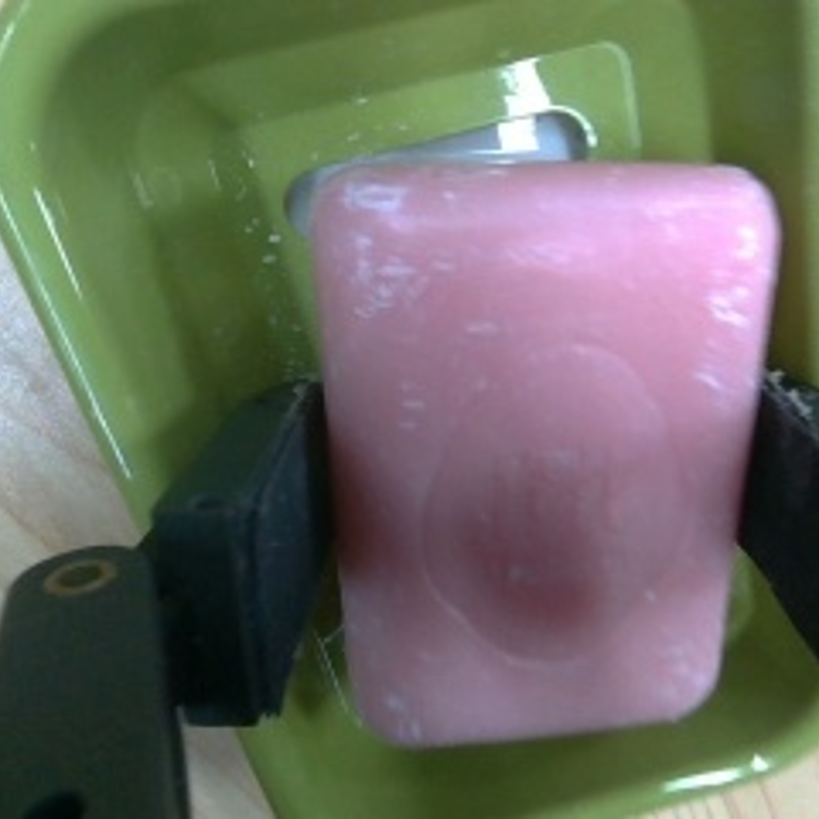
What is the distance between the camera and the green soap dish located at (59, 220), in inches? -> 2.9 inches
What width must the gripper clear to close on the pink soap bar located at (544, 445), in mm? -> 45 millimeters
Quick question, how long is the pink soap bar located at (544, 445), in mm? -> 65 millimeters
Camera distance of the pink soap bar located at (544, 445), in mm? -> 78 millimeters
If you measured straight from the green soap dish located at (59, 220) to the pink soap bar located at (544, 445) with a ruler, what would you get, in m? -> 0.053 meters
